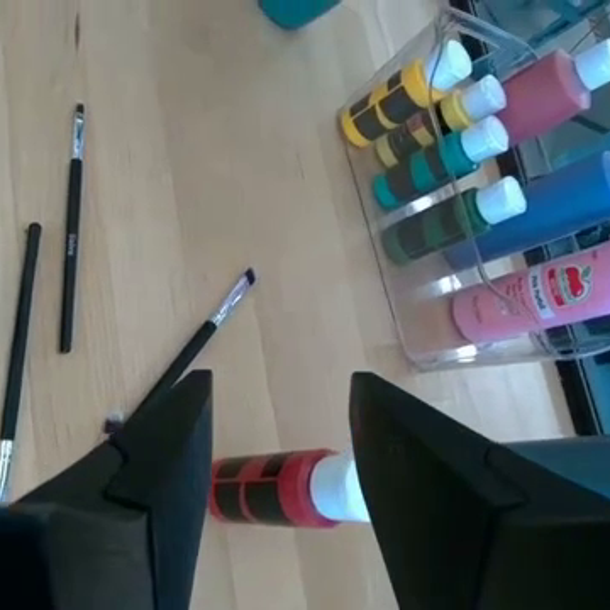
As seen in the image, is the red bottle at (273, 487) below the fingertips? yes
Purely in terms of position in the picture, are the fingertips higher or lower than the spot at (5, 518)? higher
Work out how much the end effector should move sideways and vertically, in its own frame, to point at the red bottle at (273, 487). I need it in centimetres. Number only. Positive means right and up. (0.6, -10.8)
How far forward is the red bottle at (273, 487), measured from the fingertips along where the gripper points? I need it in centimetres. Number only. 10.5
